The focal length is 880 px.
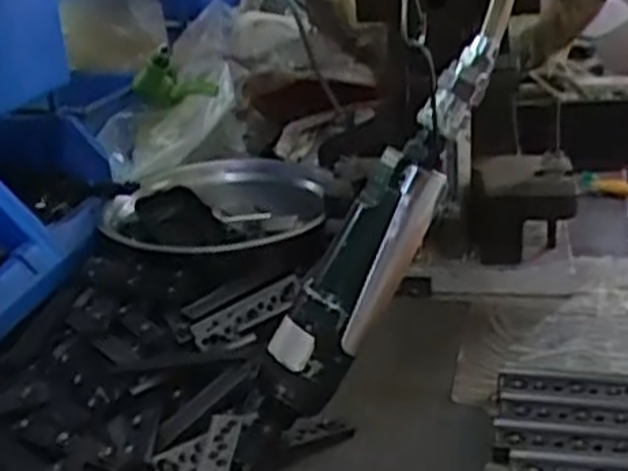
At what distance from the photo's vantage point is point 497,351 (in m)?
0.58

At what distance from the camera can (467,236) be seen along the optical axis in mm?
666

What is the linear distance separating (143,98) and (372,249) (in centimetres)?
49.1

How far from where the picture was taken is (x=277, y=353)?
438 millimetres

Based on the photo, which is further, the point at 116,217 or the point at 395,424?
the point at 116,217

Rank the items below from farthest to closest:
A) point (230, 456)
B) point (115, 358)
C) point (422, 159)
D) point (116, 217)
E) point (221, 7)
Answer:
point (221, 7)
point (116, 217)
point (115, 358)
point (230, 456)
point (422, 159)

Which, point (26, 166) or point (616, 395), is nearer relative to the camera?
point (616, 395)

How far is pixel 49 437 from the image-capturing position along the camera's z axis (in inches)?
18.82

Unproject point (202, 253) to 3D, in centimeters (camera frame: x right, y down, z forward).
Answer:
(-8.2, 1.4, 64.3)

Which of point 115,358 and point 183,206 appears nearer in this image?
point 115,358

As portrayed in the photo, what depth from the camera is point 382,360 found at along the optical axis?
582mm

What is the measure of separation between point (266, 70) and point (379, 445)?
1.725 feet

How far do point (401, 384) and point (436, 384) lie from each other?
0.02 meters

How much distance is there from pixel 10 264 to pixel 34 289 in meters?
0.03

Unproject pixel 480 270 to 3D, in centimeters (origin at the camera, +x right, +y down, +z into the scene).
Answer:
(12.5, 2.6, 66.4)

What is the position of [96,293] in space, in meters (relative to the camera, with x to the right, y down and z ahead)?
(-0.159, 0.042, 0.635)

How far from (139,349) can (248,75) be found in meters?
0.39

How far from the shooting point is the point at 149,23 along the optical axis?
100.4cm

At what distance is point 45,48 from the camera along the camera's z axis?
26.95 inches

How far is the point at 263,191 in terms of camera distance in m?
0.79

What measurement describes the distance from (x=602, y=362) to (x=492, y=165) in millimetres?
207

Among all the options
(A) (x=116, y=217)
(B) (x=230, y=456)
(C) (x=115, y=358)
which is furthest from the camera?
(A) (x=116, y=217)

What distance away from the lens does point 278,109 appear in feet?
3.11
